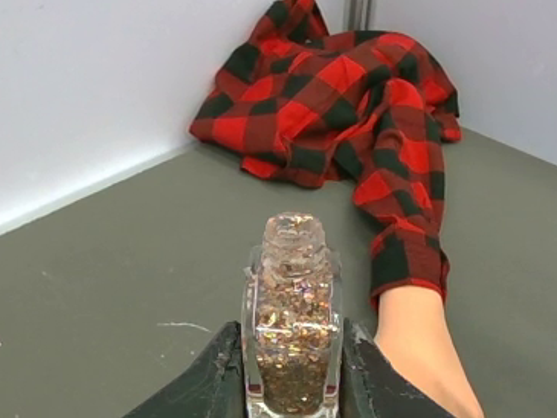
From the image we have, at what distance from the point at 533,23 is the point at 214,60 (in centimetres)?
34.4

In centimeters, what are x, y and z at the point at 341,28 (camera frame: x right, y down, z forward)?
(8.3, -23.8, 81.1)

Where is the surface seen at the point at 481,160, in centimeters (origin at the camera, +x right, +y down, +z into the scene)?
(22.1, -5.2, 65.1)

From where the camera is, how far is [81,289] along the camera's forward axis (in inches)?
18.82

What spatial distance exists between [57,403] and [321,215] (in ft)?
0.93

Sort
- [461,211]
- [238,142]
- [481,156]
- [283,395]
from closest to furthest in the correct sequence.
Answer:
[283,395] < [461,211] < [238,142] < [481,156]

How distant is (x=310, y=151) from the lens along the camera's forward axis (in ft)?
1.95

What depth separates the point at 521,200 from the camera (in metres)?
0.59

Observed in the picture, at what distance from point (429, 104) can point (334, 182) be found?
0.17 metres

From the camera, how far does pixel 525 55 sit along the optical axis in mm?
657

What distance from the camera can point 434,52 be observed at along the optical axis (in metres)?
0.74

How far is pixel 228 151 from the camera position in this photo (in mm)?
654

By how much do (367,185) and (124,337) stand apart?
25.2cm

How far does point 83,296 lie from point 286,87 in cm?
30.2

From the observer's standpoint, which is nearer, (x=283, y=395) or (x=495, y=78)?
(x=283, y=395)

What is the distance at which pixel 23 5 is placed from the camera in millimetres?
502

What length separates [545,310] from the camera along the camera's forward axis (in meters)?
0.47

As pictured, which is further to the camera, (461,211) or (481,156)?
(481,156)

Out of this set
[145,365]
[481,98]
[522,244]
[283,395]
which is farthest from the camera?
[481,98]

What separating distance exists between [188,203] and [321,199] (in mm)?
128

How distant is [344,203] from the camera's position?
0.58 meters

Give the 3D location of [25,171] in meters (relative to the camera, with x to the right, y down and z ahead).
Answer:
(-0.235, -0.034, 0.562)

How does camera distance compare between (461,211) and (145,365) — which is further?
(461,211)
